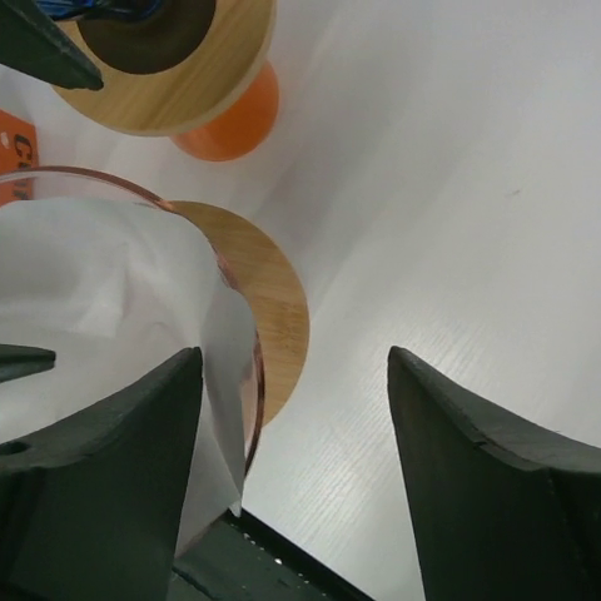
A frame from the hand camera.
How far is the round wooden disc at pixel 173,100 from the end effector fingertips?
a: 25 centimetres
b: 42 centimetres
c: 9 centimetres
d: 15 centimetres

d

